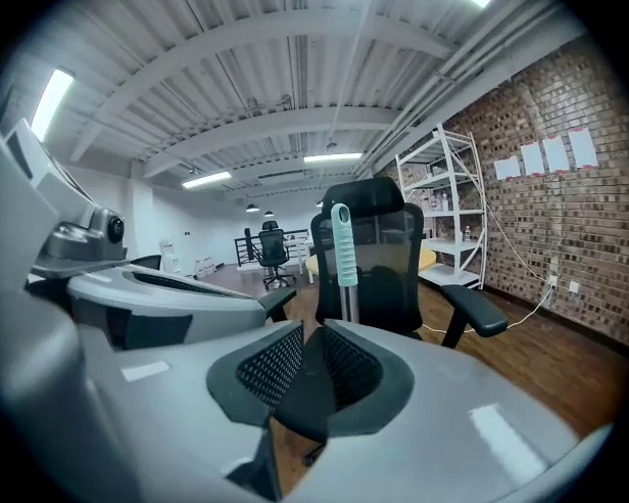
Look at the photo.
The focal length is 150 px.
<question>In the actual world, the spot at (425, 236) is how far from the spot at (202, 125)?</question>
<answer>4446mm.</answer>
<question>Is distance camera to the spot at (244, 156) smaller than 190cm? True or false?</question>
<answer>False.</answer>
